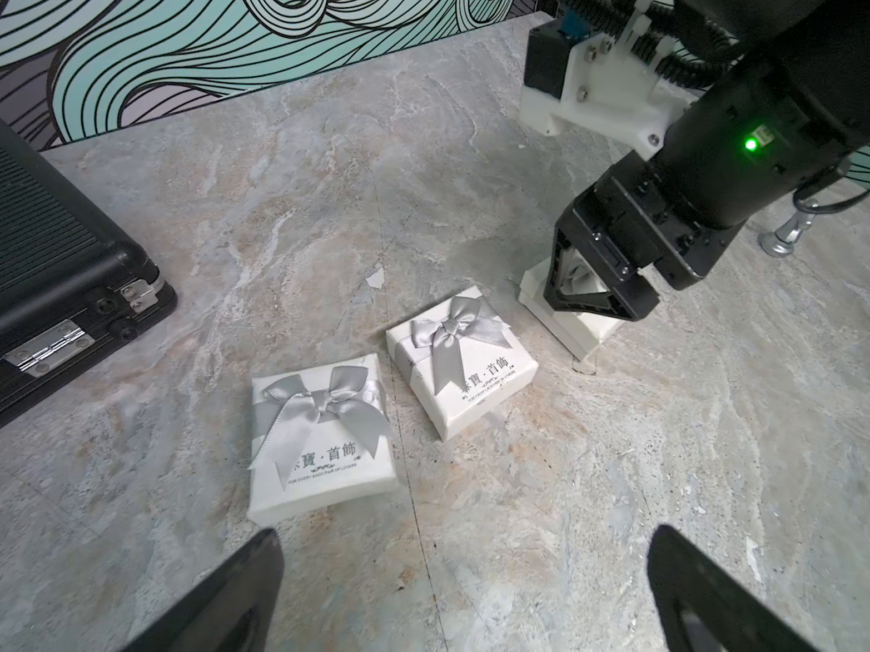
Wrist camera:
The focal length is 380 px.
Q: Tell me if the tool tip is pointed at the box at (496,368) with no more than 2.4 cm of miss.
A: No.
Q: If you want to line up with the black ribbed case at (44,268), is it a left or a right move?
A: Easy: left.
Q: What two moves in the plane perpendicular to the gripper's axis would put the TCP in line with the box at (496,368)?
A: It's 2.0 cm to the right and 4.4 cm down in the gripper's frame.
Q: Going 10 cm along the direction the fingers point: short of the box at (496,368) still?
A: Yes.
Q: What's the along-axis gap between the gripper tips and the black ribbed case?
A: Around 14.8 cm to go.
